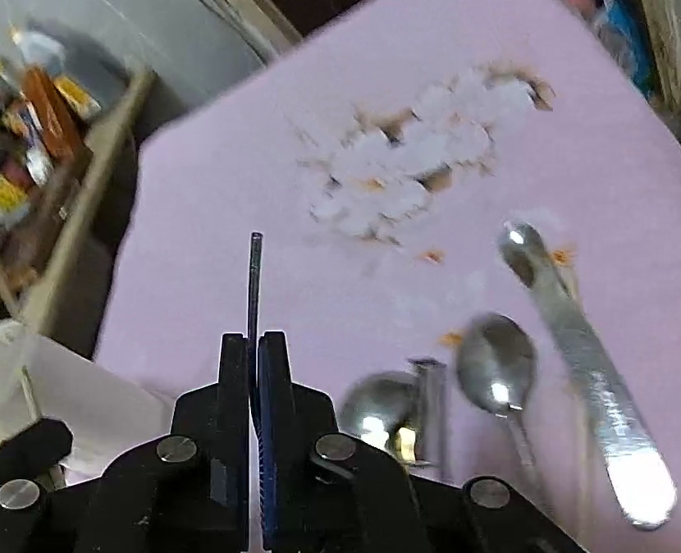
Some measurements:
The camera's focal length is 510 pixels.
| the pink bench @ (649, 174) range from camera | 22.3 centimetres |
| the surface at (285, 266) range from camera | 35.2 centimetres |
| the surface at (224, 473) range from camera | 8.0 centimetres |
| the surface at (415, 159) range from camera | 33.2 centimetres |
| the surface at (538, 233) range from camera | 24.6 centimetres |
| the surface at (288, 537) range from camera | 7.2 centimetres |
